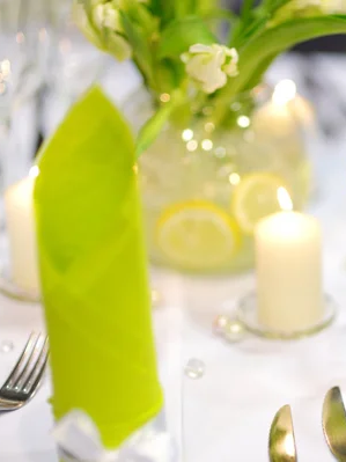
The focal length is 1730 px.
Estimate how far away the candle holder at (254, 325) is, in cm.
124.6
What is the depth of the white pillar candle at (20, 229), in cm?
128.5
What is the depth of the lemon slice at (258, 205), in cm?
130.7
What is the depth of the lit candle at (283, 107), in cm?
137.7
